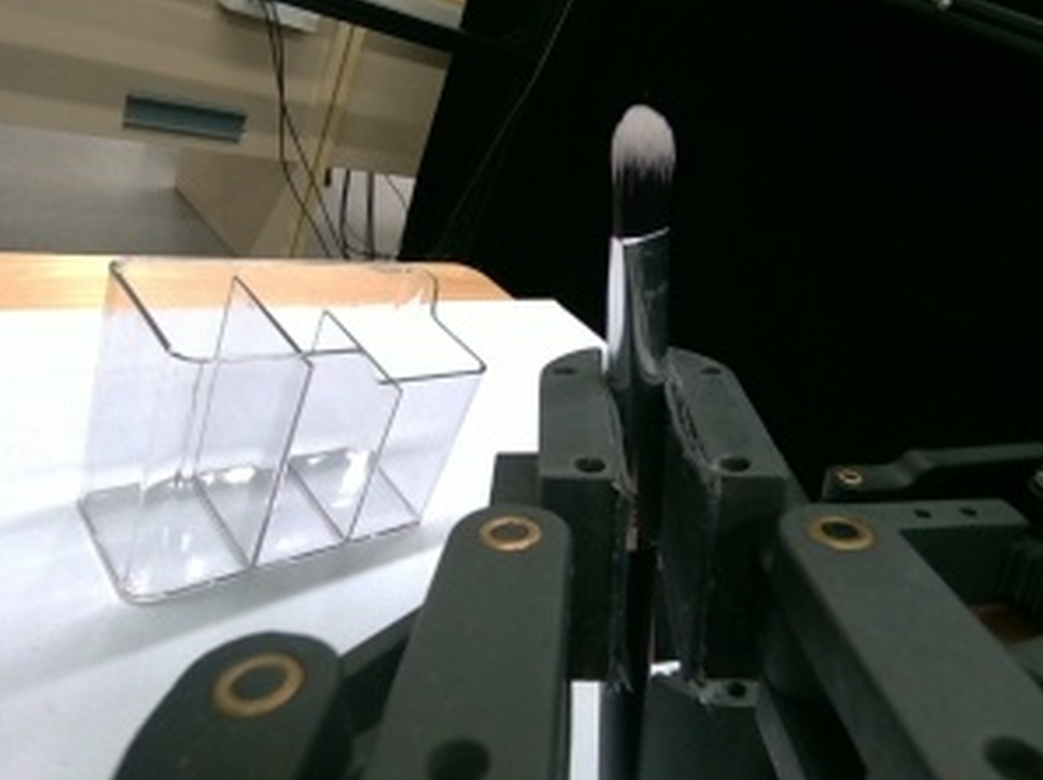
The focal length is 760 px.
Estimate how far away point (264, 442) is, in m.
0.25
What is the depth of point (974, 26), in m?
0.90
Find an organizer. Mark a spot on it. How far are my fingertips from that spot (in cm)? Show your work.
Where the fingertips would meet: at (622, 413), depth ≈ 11.2 cm
Organizer: at (281, 400), depth ≈ 24.3 cm
Ahead = object depth - fingertip depth = 24.3 - 11.2 = 13.1 cm
Right of the fingertips ≈ -9.7 cm
Down from the fingertips ≈ 0.4 cm
Distance = √(ahead² + right² + down²) = √(13.1² + (-9.7)² + 0.4²) = 16.3 cm
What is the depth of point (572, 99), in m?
1.32
